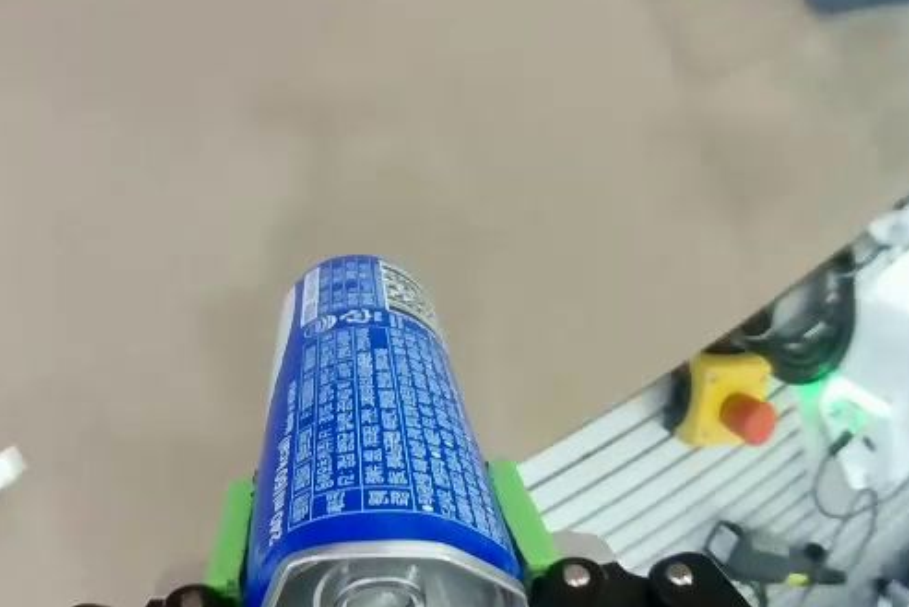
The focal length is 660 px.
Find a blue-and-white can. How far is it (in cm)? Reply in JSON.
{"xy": [386, 598], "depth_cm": 11.1}
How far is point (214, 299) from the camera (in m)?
0.36
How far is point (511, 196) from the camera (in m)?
0.37
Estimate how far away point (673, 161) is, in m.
0.38
